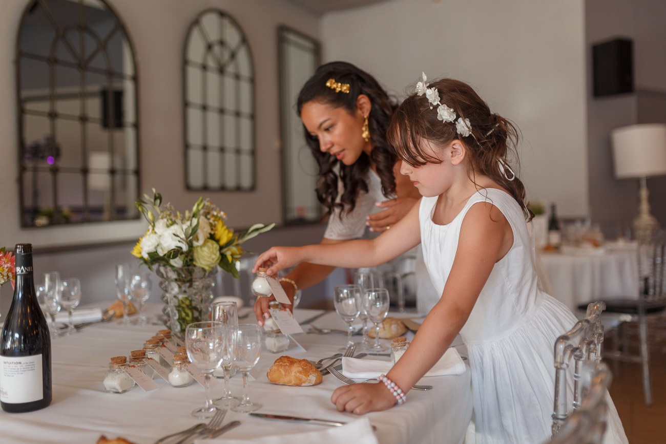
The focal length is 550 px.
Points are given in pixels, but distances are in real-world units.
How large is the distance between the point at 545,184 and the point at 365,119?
3835 mm

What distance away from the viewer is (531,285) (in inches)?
56.9

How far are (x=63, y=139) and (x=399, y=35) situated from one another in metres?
3.88

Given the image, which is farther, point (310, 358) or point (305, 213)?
point (305, 213)

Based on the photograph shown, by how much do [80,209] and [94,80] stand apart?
2.86ft

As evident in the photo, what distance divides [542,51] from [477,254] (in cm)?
480

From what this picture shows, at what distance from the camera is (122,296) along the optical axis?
6.30ft

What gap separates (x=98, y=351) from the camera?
1.51 m

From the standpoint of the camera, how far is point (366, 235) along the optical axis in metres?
2.85

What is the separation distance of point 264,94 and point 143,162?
1735 mm

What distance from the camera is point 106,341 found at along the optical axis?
1636mm

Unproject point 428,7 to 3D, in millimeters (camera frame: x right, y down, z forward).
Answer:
(1020, -2292, 5887)

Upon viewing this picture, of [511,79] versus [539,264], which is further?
[511,79]

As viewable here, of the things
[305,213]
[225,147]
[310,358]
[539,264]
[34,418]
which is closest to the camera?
[34,418]

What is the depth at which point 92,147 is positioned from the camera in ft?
12.0

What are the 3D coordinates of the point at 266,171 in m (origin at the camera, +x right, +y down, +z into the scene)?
(-0.66, -0.50, 5.43)

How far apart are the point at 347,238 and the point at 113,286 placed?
2155mm

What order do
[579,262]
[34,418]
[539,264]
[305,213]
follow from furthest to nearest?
1. [305,213]
2. [579,262]
3. [539,264]
4. [34,418]

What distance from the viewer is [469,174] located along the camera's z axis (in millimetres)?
1455

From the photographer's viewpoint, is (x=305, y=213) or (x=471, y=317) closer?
(x=471, y=317)

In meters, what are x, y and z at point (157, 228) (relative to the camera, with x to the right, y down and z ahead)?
(-0.48, 0.02, 1.52)

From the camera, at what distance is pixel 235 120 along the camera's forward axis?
16.5 feet

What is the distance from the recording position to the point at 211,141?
4.75m
